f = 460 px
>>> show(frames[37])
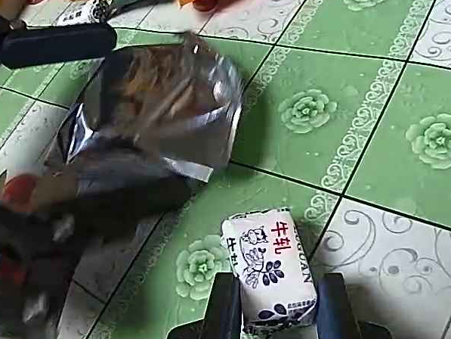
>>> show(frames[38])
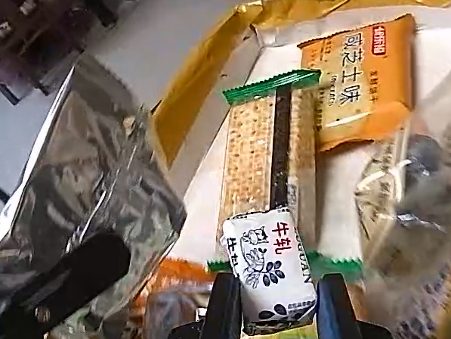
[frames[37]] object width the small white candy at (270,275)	1.9 centimetres
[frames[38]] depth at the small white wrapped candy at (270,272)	12.2 centimetres
